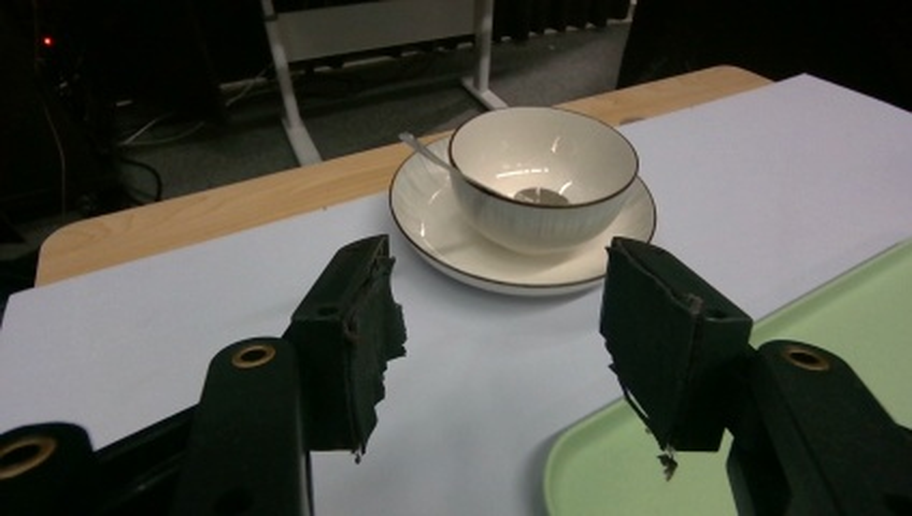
Side to side, the width of the bowl is about 10.7 cm.
The camera's distance to the spoon comes out to 34.5 cm.
